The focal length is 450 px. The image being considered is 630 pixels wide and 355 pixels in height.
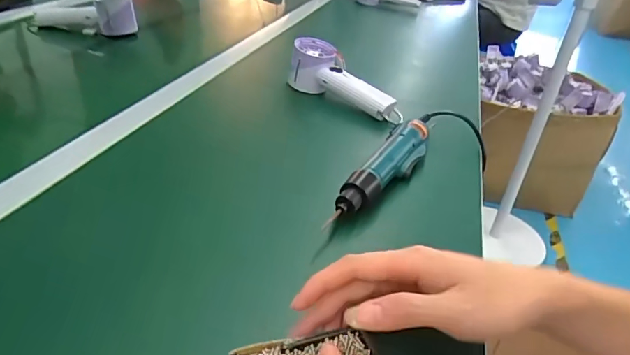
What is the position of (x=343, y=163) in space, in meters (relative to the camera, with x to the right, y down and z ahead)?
(0.041, -0.019, 0.648)

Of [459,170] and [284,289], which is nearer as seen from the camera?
[459,170]

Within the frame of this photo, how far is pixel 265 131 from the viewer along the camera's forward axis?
63.2cm

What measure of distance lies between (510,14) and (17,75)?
2240mm

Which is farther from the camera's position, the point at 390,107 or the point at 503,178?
the point at 503,178

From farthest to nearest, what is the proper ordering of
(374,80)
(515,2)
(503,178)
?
(515,2), (503,178), (374,80)

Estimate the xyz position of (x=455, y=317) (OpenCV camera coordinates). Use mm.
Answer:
(79, 79, 257)

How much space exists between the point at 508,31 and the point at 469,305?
238.4cm

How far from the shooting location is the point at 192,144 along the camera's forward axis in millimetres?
628

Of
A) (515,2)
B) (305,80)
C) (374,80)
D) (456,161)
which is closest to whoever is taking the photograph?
(456,161)

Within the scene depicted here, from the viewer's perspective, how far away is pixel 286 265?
0.720 metres

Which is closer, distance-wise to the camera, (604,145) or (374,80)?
(374,80)

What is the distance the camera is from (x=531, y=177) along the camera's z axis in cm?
181.0

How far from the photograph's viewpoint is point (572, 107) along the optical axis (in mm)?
1728

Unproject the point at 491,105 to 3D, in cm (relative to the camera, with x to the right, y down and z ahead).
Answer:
(62.2, -25.5, 159.7)

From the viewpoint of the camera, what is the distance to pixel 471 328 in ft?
0.851

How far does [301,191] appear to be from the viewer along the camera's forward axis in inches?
26.62

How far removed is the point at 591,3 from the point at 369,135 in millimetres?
965

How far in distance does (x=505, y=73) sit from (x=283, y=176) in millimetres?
1489

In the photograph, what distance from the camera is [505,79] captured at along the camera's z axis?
1.798 meters

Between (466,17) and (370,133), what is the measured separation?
3.463ft

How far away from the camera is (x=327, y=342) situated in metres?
0.281

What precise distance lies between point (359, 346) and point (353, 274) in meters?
0.044
